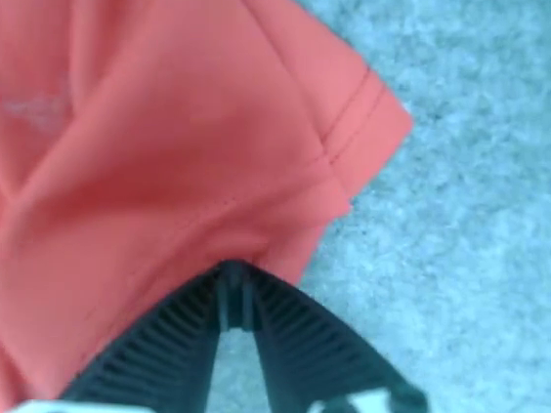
In this photo, does the spot at (550,245) lie less than 30 centimetres from the point the shot was taken from?
A. No
B. Yes
B
Guess how far the red shirt near (151,157) is from the lens.
A. 20 centimetres
B. 12 centimetres
C. 5 centimetres
D. 7 centimetres
B
Depth estimate for the spot at (289,315), please.
A. 22 centimetres
B. 5 centimetres
C. 10 centimetres
C
Say the depth of the spot at (251,95).
A. 18 centimetres
B. 11 centimetres
C. 28 centimetres
B
What's farther from the viewpoint: the spot at (201,183) or the spot at (154,380)?
A. the spot at (201,183)
B. the spot at (154,380)
A
what is distance of the spot at (215,126) to the camera
A. 12 centimetres
B. 18 centimetres
C. 28 centimetres
D. 8 centimetres
A
Tell me the distance from the viewpoint to the spot at (78,142).
A. 27 centimetres
B. 8 centimetres
C. 12 centimetres
D. 18 centimetres
C
